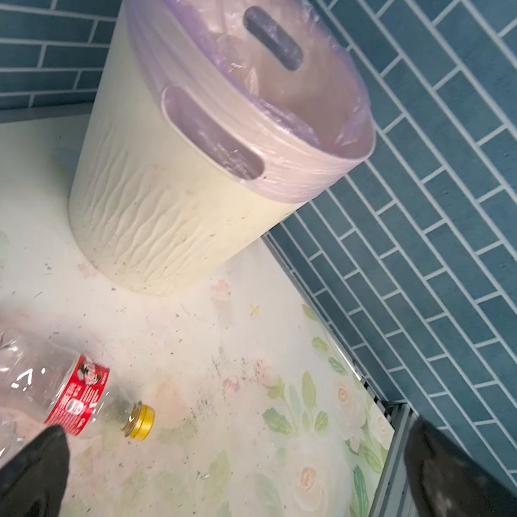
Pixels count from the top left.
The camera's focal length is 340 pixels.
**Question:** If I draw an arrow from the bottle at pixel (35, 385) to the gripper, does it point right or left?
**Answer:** Right.

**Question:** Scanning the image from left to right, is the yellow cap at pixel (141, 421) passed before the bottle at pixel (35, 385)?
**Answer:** No.

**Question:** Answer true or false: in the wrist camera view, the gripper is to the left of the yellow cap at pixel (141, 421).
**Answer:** False.

